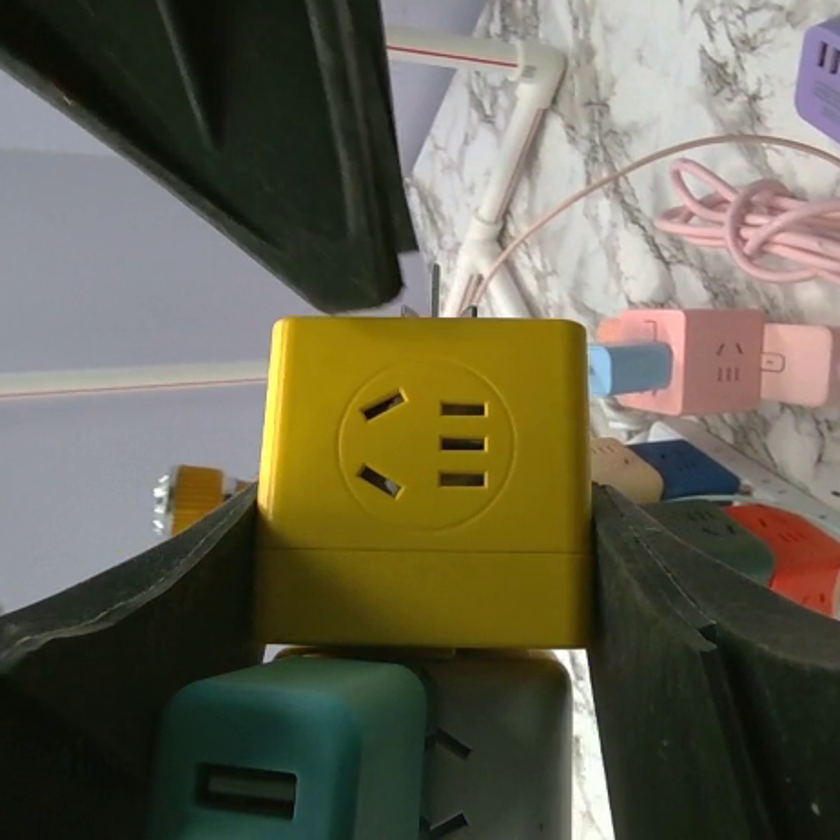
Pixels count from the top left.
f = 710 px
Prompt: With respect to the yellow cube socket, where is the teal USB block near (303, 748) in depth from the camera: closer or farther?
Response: closer

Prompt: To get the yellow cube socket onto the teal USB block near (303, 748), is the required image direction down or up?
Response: down

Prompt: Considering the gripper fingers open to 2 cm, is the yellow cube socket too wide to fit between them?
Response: Yes.

